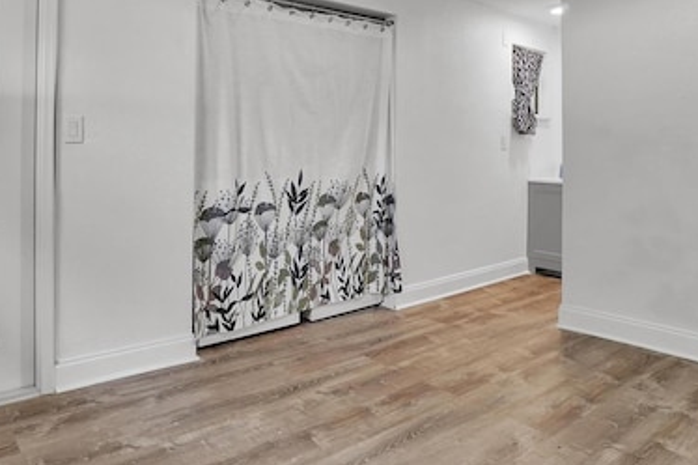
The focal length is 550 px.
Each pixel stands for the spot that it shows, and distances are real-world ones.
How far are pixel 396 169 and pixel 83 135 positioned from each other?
7.06 ft

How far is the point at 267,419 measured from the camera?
2418 millimetres

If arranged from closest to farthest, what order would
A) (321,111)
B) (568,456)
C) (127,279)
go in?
(568,456) < (127,279) < (321,111)

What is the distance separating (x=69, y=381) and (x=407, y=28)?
3.07 meters

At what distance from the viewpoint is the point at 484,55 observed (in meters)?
4.50

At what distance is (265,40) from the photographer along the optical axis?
318cm

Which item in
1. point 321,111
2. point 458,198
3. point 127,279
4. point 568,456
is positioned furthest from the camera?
point 458,198

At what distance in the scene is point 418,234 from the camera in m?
4.16

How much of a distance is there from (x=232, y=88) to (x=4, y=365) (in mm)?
1804

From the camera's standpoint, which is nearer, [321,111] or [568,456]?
[568,456]

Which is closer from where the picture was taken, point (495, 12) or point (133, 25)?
point (133, 25)

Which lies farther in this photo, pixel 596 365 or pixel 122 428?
pixel 596 365

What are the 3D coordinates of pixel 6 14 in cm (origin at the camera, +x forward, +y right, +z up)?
(224, -153, 98)

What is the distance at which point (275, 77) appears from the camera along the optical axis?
3267 millimetres

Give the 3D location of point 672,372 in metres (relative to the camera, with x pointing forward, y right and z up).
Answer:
(3.10, 1.65, -0.70)

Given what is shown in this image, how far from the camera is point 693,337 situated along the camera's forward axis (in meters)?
3.27

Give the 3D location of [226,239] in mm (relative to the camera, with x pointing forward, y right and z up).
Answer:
(3177, -721, -31)

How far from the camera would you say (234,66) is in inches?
121

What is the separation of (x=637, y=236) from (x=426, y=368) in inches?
59.8

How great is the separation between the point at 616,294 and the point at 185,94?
2797 mm

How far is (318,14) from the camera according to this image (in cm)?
339

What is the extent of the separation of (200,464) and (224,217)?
1444 millimetres

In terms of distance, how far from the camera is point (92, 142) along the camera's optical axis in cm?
251
